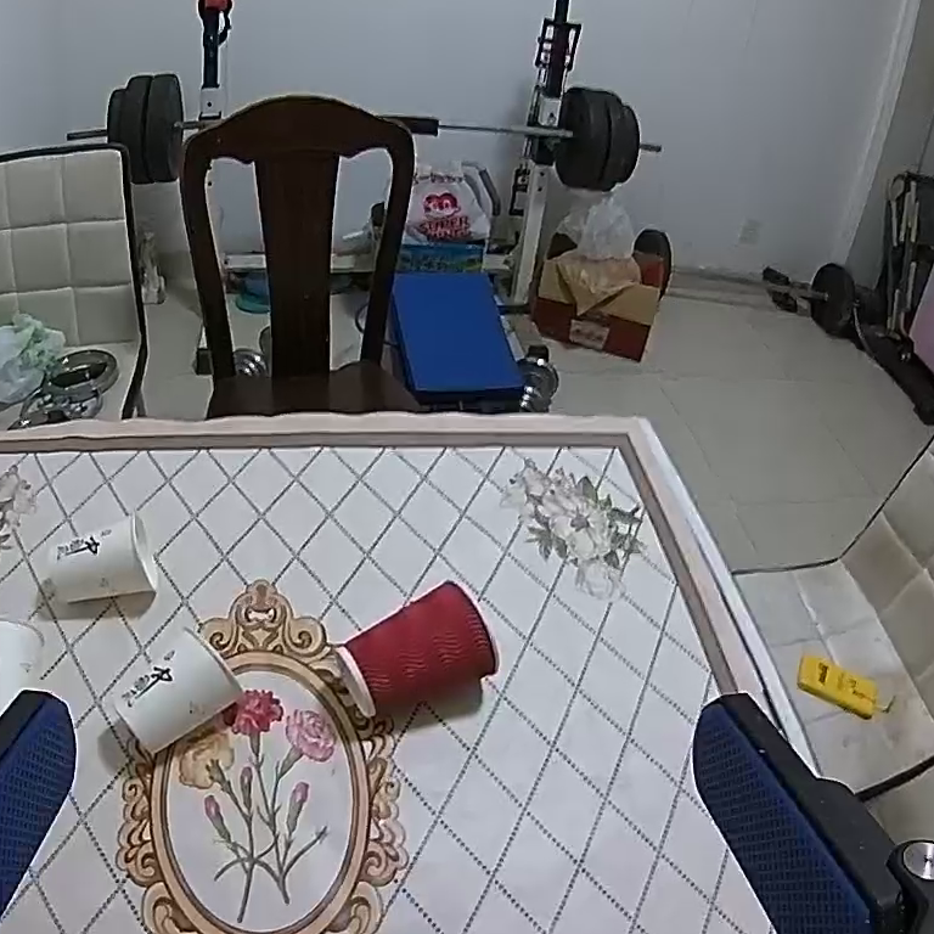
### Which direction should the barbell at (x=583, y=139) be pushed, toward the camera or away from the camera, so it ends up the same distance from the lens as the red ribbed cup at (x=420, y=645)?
toward the camera

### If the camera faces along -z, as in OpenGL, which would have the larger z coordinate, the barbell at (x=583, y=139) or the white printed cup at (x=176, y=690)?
the white printed cup

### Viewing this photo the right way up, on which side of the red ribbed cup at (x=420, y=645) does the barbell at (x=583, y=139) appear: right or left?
right

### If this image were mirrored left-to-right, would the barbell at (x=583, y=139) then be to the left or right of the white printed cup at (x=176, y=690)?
left

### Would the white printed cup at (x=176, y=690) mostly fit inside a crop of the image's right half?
no

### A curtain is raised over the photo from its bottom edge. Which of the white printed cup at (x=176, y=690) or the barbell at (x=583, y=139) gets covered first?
the white printed cup

